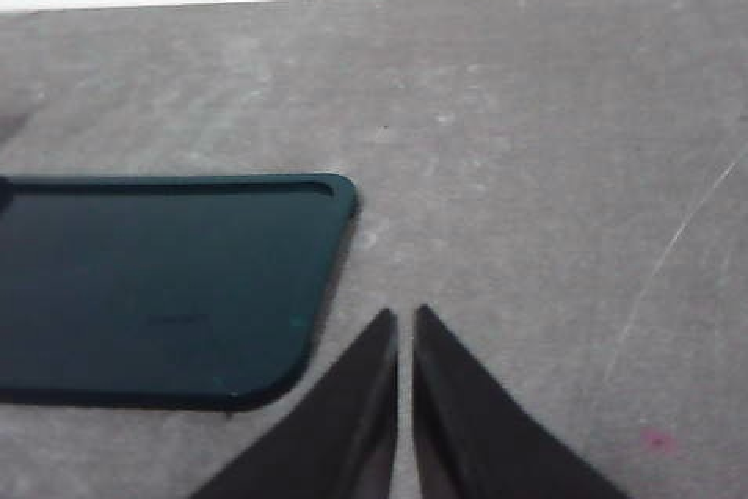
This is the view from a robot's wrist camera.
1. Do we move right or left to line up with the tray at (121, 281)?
left
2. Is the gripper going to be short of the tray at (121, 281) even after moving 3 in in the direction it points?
yes
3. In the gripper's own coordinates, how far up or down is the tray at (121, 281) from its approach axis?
4.3 in down
